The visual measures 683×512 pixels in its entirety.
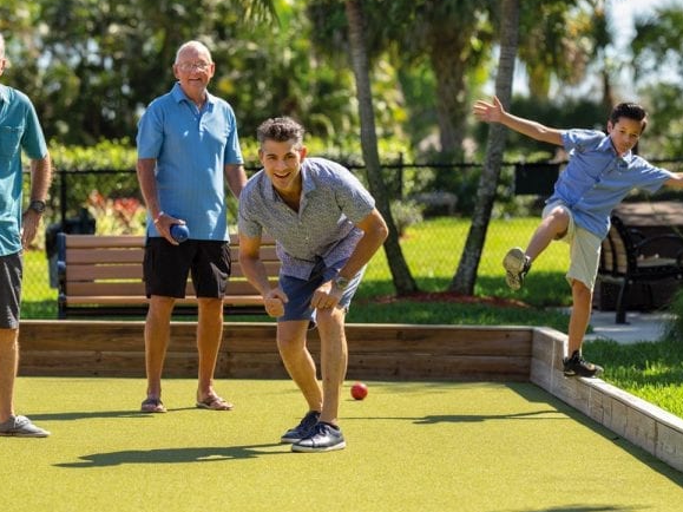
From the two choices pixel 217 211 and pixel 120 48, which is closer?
pixel 217 211

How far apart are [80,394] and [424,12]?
23.8 metres

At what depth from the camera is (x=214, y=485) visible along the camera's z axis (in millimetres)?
6146

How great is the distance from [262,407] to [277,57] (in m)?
29.3

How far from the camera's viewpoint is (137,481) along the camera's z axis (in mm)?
6210

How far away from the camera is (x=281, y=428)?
7.73 metres

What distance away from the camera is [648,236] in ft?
45.4

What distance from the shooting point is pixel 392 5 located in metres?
21.5

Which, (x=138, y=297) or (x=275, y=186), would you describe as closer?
(x=275, y=186)

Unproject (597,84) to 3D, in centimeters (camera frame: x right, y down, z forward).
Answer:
(1026, -688, 6295)

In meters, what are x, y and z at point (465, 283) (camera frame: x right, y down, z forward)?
(1.14, 0.25, 14.40)

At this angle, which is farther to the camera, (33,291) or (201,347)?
(33,291)

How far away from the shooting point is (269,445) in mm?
7207

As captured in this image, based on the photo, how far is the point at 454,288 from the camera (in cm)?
1445

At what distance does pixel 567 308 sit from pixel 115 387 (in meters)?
5.90

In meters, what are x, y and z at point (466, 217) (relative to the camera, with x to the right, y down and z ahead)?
(2.30, -0.71, 28.91)

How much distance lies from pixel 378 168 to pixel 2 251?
289 inches

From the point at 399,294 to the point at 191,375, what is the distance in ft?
16.2

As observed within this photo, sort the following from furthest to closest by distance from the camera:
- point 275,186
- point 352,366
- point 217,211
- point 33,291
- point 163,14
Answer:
1. point 163,14
2. point 33,291
3. point 352,366
4. point 217,211
5. point 275,186

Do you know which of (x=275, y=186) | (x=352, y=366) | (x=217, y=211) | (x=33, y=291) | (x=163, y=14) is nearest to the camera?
(x=275, y=186)

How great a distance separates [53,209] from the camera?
21300mm

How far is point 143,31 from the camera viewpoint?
3823cm

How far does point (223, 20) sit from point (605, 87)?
12.3 metres
